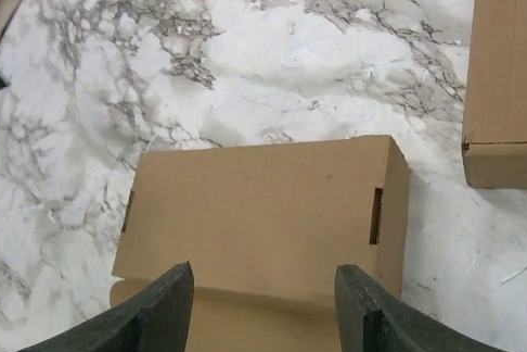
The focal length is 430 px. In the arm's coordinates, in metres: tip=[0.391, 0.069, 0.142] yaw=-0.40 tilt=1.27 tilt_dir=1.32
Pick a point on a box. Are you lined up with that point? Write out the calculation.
Box: at (265, 220)
Where the gripper would land, going straight down: (332, 302)
Offset right in the image: about -0.037 m
Offset up in the image: about 0.049 m
Image right, in the arm's axes = (cos(yaw), sin(yaw)) = (cos(-0.40), sin(-0.40)) = (0.921, -0.389)
Image up, in the arm's axes = (-sin(yaw), cos(yaw)) = (0.389, 0.921)
Move = offset right * image right + offset up * image up = -0.037 * (0.921, -0.389) + 0.049 * (0.389, 0.921) = (-0.015, 0.060) m
New position = tip + move = (0.391, 0.069) + (-0.015, 0.060) = (0.376, 0.129) m
Distance to move = sqrt((-0.015)^2 + 0.060^2) = 0.062 m
Lined up (within 0.02 m)? 0.062 >= 0.02, so no
